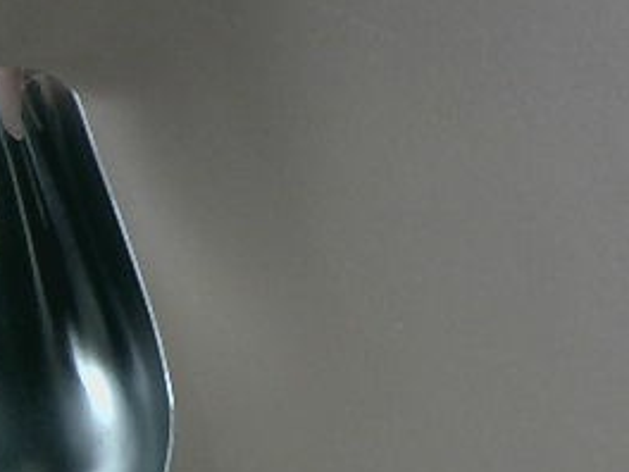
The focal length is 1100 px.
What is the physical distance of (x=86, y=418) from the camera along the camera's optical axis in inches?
12.05

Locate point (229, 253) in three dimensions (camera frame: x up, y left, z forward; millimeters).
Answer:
(-5, 24, 323)

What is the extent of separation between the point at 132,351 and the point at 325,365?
0.179ft

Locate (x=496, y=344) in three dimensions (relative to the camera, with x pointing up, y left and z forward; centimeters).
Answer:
(-3.2, -5.3, 31.9)

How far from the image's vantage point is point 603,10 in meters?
0.311

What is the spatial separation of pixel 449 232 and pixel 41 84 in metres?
0.120

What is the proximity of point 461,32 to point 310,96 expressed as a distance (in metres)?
0.047

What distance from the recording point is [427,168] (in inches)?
12.49

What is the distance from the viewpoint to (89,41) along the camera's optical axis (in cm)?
32.3

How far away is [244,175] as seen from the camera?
0.322m

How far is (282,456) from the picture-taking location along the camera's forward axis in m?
0.325

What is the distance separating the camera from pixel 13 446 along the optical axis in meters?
0.306

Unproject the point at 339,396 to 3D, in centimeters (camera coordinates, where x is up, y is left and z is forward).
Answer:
(-4.7, -0.7, 32.3)

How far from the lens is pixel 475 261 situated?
0.318 meters

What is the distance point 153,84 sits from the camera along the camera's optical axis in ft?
1.057

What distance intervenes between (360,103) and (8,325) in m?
0.113

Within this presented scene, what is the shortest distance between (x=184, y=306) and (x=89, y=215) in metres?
0.037

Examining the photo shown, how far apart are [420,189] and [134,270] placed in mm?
83
